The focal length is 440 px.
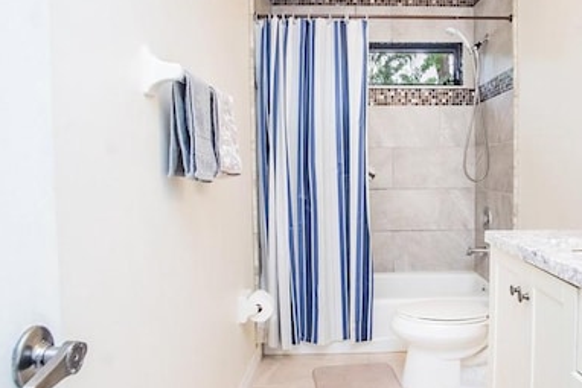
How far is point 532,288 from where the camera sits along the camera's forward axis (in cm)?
109

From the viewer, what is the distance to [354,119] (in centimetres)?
255

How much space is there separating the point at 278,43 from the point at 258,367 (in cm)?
189

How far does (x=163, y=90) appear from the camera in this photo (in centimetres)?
129

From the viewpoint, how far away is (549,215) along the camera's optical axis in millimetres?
1975

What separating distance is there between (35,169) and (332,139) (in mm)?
2150

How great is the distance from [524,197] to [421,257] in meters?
1.10

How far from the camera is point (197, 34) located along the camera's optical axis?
1.62 meters

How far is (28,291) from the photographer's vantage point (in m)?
0.51

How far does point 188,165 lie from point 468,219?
249 cm

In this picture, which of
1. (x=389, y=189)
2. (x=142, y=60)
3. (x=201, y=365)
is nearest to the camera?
(x=142, y=60)

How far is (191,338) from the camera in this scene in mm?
1524

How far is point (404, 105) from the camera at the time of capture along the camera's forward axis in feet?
10.4

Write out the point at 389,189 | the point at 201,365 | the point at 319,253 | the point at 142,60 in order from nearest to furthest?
the point at 142,60 → the point at 201,365 → the point at 319,253 → the point at 389,189

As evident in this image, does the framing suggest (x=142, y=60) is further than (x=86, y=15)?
Yes

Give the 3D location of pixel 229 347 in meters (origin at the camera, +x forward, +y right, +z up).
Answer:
(2.03, -0.26, -0.68)

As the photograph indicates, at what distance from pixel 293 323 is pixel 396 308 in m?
0.65

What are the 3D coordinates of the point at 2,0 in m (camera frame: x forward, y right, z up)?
(0.47, -0.28, 0.19)

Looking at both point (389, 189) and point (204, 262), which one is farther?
point (389, 189)

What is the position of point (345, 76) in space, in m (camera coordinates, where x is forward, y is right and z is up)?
(2.55, 0.33, 0.70)

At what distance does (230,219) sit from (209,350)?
602 millimetres

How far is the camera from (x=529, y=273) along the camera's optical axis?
3.63 ft

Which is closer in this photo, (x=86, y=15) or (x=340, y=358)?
(x=86, y=15)
